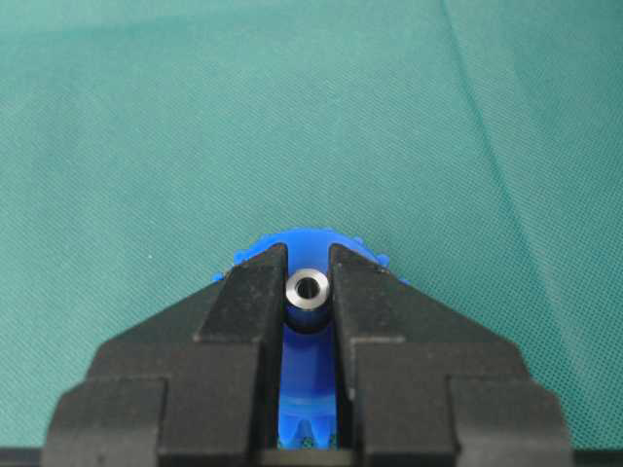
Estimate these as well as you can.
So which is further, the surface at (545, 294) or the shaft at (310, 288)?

the surface at (545, 294)

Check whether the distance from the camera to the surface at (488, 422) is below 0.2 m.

yes

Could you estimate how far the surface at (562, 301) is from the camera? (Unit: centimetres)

21.4 cm

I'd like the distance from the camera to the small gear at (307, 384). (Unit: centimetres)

15.7 cm

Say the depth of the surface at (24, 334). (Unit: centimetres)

21.3 cm

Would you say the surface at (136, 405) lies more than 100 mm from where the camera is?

no

